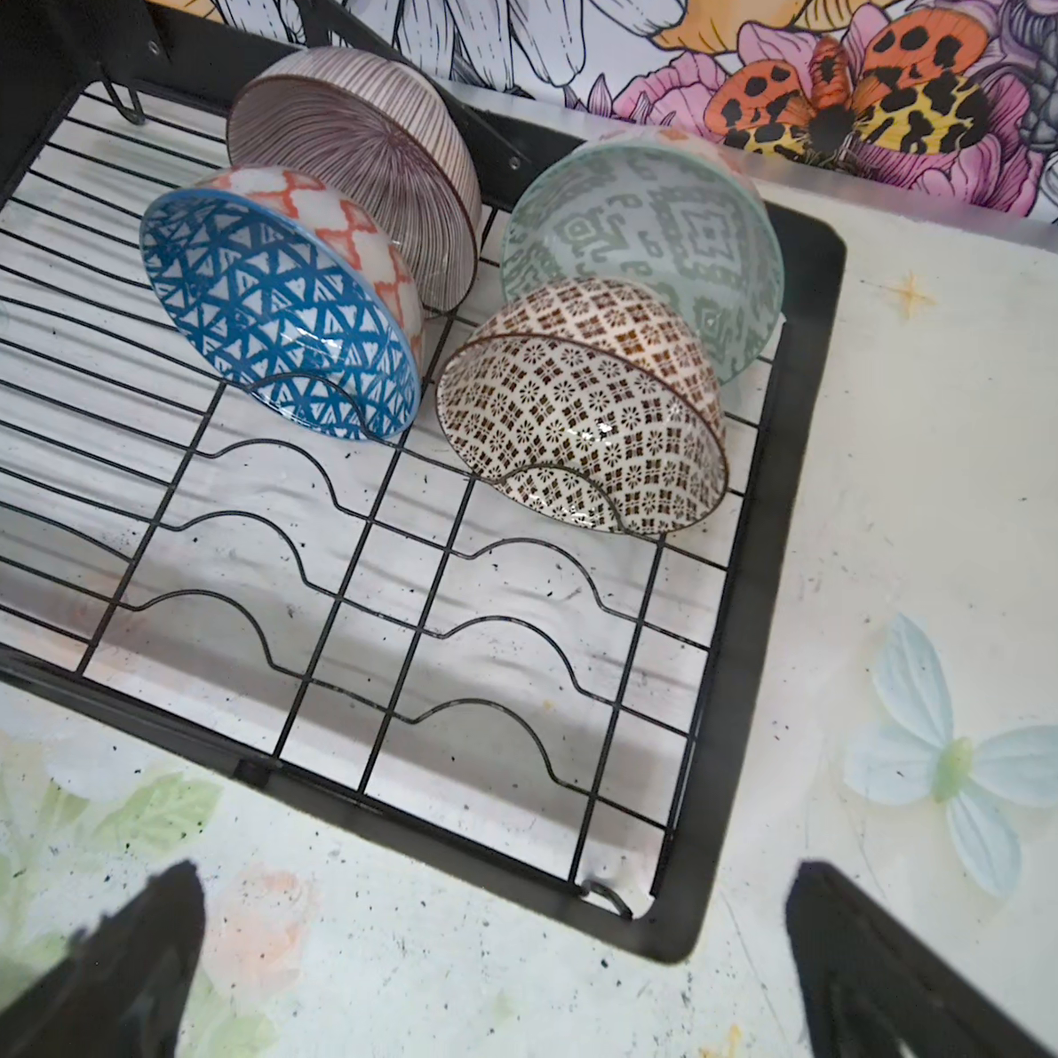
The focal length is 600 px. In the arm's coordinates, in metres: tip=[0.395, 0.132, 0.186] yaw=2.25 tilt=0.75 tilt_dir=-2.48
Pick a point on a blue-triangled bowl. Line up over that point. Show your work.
Blue-triangled bowl: at (281, 314)
Where the gripper would land: (487, 797)
Offset right in the image ≈ -0.097 m
Offset up in the image ≈ 0.205 m
Image right, in the arm's axes = (cos(yaw), sin(yaw)) = (cos(2.25), sin(2.25)) = (-0.628, 0.778)
Image up, in the arm's axes = (-sin(yaw), cos(yaw)) = (-0.778, -0.628)
Move = offset right × image right + offset up × image up = -0.097 × (-0.628, 0.778) + 0.205 × (-0.778, -0.628) = (-0.099, -0.204) m
Target = tip + move = (0.395, 0.132) + (-0.099, -0.204) = (0.296, -0.072) m
Distance to move = √((-0.099)² + (-0.204)²) = 0.227 m
Lined up before moving (within 0.02 m)? 0.227 ≥ 0.02, so no
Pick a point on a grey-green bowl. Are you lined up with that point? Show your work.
Grey-green bowl: at (660, 224)
Where the gripper would land: (487, 797)
Offset right in the image ≈ 0.081 m
Offset up in the image ≈ 0.235 m
Image right, in the arm's axes = (cos(yaw), sin(yaw)) = (cos(2.25), sin(2.25)) = (-0.628, 0.778)
Image up, in the arm's axes = (-sin(yaw), cos(yaw)) = (-0.778, -0.628)
Move = offset right × image right + offset up × image up = 0.081 × (-0.628, 0.778) + 0.235 × (-0.778, -0.628) = (-0.234, -0.085) m
Target = tip + move = (0.395, 0.132) + (-0.234, -0.085) = (0.161, 0.047) m
Distance to move = √((-0.234)² + (-0.085)²) = 0.249 m
Lined up (within 0.02 m)? 0.249 ≥ 0.02, so no
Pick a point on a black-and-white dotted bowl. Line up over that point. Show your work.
Black-and-white dotted bowl: at (584, 425)
Where the gripper would land: (487, 797)
Offset right in the image ≈ 0.047 m
Offset up in the image ≈ 0.156 m
Image right, in the arm's axes = (cos(yaw), sin(yaw)) = (cos(2.25), sin(2.25)) = (-0.628, 0.778)
Image up, in the arm's axes = (-sin(yaw), cos(yaw)) = (-0.778, -0.628)
Move = offset right × image right + offset up × image up = 0.047 × (-0.628, 0.778) + 0.156 × (-0.778, -0.628) = (-0.151, -0.061) m
Target = tip + move = (0.395, 0.132) + (-0.151, -0.061) = (0.244, 0.071) m
Distance to move = √((-0.151)² + (-0.061)²) = 0.163 m
Lined up before moving (within 0.02 m)? 0.163 ≥ 0.02, so no
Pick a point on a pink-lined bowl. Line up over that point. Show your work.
Pink-lined bowl: at (365, 144)
Where the gripper would land: (487, 797)
Offset right in the image ≈ -0.056 m
Offset up in the image ≈ 0.276 m
Image right, in the arm's axes = (cos(yaw), sin(yaw)) = (cos(2.25), sin(2.25)) = (-0.628, 0.778)
Image up, in the arm's axes = (-sin(yaw), cos(yaw)) = (-0.778, -0.628)
Move = offset right × image right + offset up × image up = -0.056 × (-0.628, 0.778) + 0.276 × (-0.778, -0.628) = (-0.180, -0.217) m
Target = tip + move = (0.395, 0.132) + (-0.180, -0.217) = (0.215, -0.085) m
Distance to move = √((-0.180)² + (-0.217)²) = 0.282 m
Lined up before moving (within 0.02 m)? 0.282 ≥ 0.02, so no
